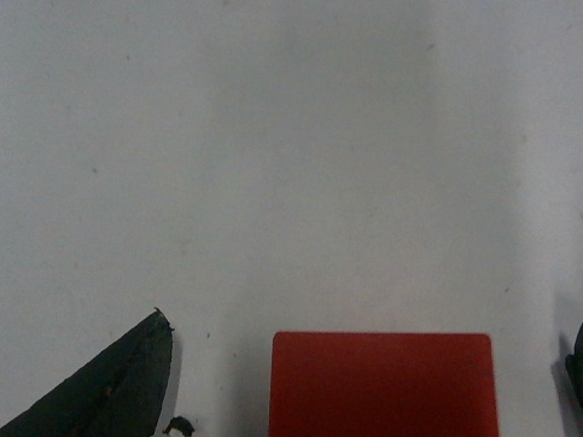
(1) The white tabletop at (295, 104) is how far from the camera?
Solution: About 13.3 cm.
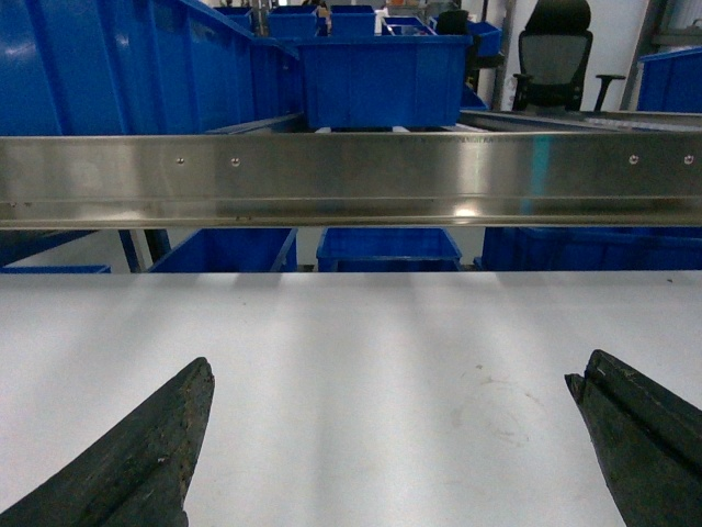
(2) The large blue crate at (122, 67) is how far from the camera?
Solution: About 43.1 cm.
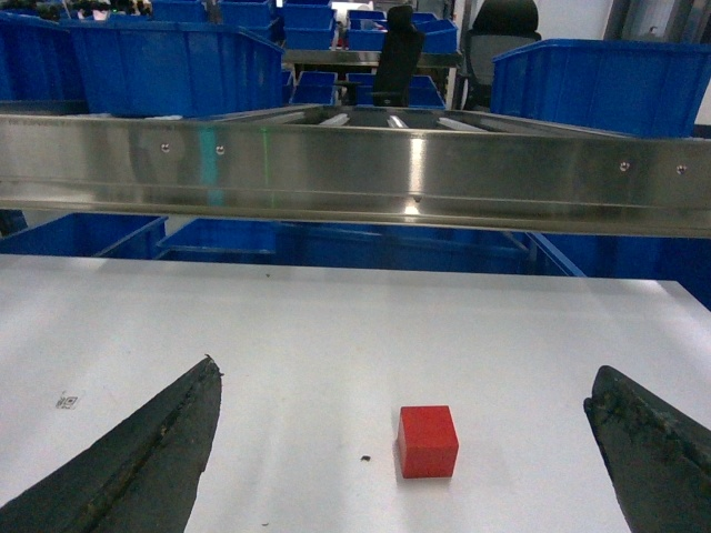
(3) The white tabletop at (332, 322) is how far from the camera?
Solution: About 46.3 cm.
